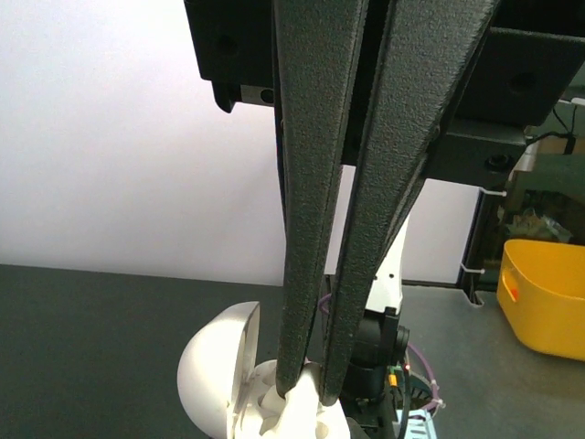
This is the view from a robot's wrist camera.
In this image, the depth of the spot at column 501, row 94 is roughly 0.11m.
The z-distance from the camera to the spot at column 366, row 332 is 0.45m.
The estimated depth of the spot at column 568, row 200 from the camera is 2.70m.
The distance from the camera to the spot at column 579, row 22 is 0.09m.
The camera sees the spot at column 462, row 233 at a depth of 0.77m.
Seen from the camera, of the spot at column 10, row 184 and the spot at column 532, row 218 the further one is the spot at column 532, row 218.
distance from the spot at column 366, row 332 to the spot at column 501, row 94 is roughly 0.38m
